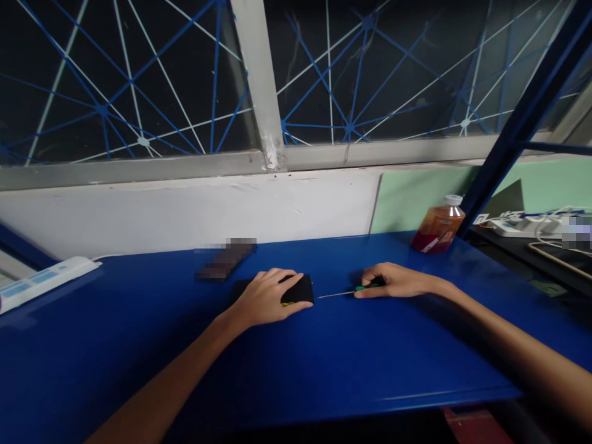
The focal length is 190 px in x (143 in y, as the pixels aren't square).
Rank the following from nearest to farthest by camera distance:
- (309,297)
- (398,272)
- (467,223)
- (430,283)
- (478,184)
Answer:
(430,283), (398,272), (309,297), (478,184), (467,223)

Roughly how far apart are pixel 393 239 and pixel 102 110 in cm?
75.4

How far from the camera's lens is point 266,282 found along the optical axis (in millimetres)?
331

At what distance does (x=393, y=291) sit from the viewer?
11.48 inches

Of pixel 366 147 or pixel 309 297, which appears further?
pixel 366 147

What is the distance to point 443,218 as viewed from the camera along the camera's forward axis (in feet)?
1.235

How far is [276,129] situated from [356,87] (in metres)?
0.216

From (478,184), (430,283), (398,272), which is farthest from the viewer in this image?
(478,184)

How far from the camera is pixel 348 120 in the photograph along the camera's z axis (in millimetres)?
448

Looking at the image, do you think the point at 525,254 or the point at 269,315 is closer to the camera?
the point at 269,315

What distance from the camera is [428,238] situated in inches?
16.61

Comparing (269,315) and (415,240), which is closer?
(269,315)

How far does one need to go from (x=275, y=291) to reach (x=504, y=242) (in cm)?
61.0

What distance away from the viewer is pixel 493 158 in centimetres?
38.3

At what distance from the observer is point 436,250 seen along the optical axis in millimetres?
442

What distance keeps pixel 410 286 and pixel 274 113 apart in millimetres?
491

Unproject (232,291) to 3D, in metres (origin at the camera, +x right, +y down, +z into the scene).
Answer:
(-0.125, 0.181, 0.385)

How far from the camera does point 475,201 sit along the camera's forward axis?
0.458m

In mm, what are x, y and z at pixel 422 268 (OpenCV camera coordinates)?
(338, 165, 501)

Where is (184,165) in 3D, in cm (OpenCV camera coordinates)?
(-27.0, -18.0, 46.4)

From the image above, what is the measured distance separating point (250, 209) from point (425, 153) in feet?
1.661

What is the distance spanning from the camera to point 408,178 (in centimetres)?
43.5

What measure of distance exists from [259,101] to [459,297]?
559 millimetres
